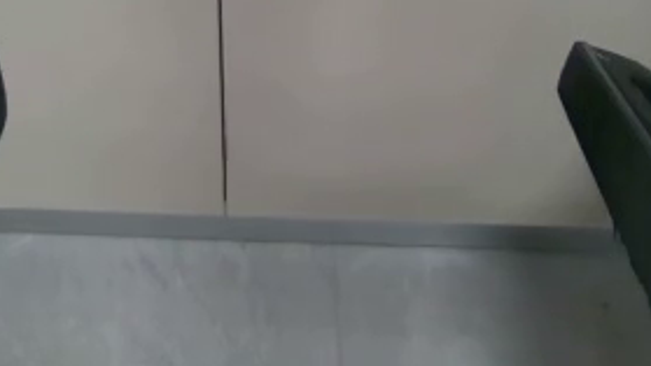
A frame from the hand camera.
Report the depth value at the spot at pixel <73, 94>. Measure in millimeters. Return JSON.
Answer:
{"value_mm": 682}
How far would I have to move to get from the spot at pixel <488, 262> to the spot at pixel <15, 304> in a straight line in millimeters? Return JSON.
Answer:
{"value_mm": 564}
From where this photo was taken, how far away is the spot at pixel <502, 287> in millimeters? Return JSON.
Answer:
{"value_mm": 930}
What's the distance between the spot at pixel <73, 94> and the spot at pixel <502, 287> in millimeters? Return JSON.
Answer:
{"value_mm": 541}
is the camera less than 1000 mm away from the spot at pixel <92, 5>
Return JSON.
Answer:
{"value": true}
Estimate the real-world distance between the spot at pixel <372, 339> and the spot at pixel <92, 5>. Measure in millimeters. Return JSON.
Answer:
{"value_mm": 484}
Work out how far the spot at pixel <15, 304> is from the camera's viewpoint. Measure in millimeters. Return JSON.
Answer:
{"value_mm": 869}
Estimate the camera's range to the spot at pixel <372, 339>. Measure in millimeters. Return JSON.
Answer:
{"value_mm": 877}
